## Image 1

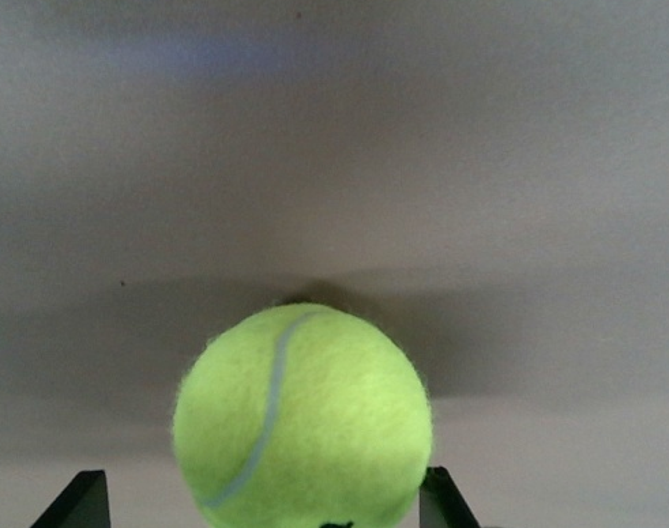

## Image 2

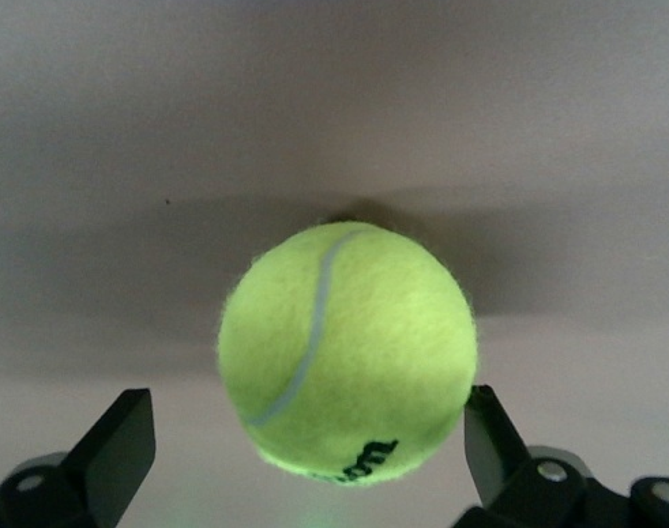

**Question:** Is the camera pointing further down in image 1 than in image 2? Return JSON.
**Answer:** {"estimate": "no"}

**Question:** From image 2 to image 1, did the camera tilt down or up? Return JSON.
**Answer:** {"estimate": "up"}

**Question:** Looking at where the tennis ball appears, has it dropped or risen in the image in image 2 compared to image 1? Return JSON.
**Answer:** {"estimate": "risen"}

